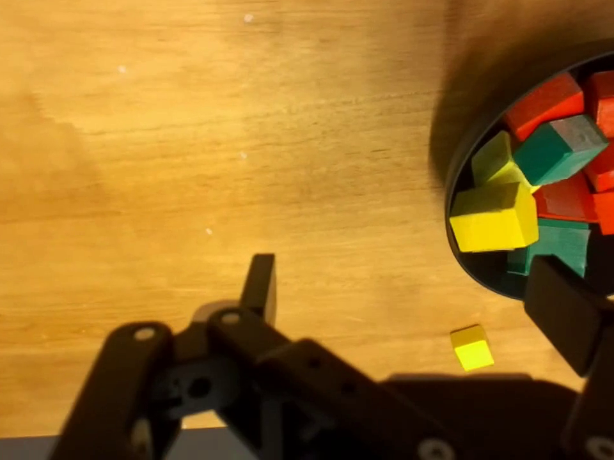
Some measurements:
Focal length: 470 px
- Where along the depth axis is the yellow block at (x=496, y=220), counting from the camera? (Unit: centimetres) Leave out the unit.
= 26.9
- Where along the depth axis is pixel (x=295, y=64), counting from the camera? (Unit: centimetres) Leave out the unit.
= 28.3
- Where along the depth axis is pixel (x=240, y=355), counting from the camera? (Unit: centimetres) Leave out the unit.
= 10.1
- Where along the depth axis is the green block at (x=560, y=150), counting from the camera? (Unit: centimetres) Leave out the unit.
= 25.0
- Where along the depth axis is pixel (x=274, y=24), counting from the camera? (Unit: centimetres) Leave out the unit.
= 27.0
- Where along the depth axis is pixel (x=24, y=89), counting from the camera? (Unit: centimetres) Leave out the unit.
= 29.8
